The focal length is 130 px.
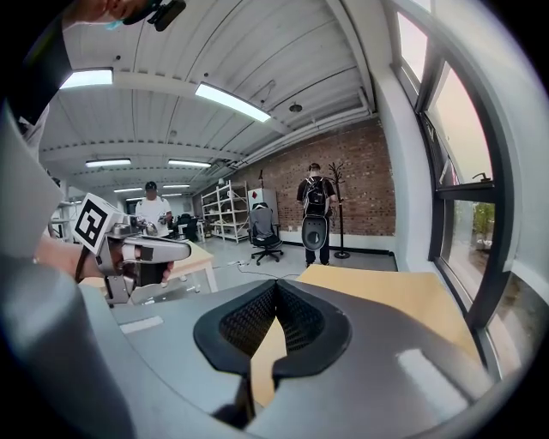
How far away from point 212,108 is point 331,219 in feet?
10.385

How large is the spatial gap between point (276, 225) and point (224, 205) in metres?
3.193

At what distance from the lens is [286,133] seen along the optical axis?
2.768 meters

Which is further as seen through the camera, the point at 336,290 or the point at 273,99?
the point at 273,99

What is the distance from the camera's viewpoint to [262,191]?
307.6cm

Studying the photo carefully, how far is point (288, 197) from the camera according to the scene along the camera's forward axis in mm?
3299

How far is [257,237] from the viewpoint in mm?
2590

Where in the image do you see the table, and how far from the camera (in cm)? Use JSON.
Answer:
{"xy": [385, 291], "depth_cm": 33.9}

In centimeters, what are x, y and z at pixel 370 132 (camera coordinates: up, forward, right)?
(157.9, 184.7, 177.3)

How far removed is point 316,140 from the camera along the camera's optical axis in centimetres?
257.5

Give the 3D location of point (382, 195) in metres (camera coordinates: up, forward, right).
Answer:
(0.389, 1.919, 1.911)

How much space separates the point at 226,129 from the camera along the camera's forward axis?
2.552 meters

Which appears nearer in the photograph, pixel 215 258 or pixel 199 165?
pixel 215 258

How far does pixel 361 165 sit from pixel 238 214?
4052mm

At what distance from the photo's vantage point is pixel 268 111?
7.007ft

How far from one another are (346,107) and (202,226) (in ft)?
18.030

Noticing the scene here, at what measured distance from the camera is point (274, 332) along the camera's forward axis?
295 millimetres

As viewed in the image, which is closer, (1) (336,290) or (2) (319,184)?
(1) (336,290)
